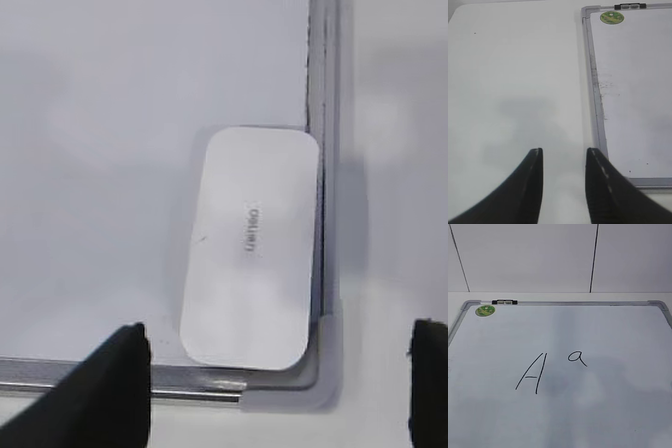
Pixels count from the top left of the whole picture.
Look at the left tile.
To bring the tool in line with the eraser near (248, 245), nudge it left.
